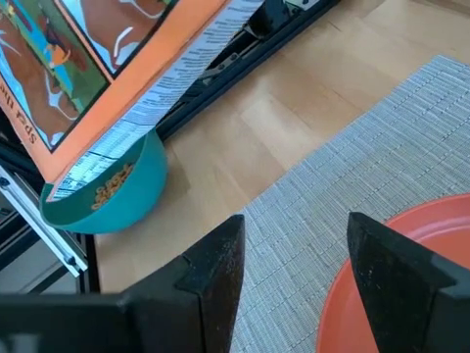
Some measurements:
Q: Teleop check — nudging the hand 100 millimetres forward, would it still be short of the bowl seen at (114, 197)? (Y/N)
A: Y
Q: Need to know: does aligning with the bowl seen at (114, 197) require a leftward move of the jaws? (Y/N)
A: Y
